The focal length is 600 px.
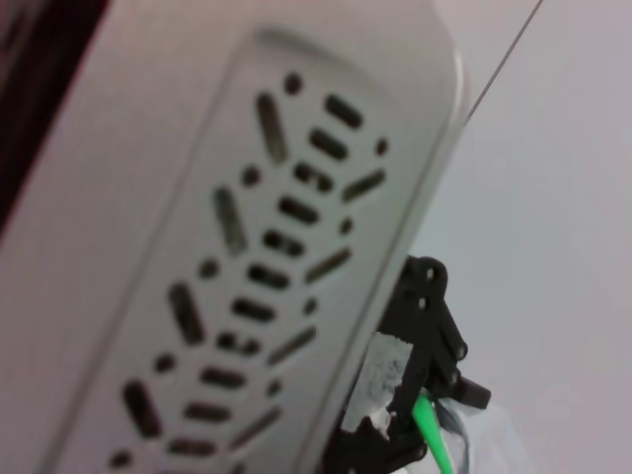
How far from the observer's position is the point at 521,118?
0.474m

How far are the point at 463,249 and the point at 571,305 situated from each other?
0.097 meters

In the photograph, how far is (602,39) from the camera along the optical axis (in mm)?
439

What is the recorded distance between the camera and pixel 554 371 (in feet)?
1.407

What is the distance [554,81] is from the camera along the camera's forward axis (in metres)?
0.460

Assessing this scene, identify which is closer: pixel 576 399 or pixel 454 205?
pixel 576 399

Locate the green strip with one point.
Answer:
(426, 429)

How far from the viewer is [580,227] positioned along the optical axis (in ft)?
1.406

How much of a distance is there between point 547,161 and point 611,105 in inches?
2.24

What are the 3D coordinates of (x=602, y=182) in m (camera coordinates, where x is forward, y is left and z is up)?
(0.422, -0.196, 0.039)

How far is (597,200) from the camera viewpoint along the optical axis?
42.3cm

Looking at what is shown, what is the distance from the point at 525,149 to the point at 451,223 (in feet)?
0.273

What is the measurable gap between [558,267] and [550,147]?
0.091m

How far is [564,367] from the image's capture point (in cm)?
42.4

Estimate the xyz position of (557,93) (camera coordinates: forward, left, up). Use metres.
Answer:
(0.456, -0.178, 0.110)

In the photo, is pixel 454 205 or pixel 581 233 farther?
pixel 454 205

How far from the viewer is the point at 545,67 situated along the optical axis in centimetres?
46.8
